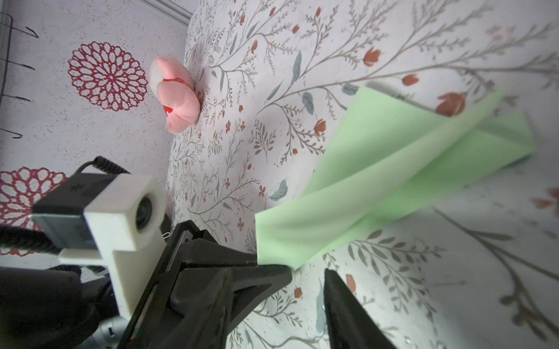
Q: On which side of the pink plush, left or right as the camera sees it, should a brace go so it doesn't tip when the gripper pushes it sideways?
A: Left
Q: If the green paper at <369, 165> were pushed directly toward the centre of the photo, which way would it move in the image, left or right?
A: Left
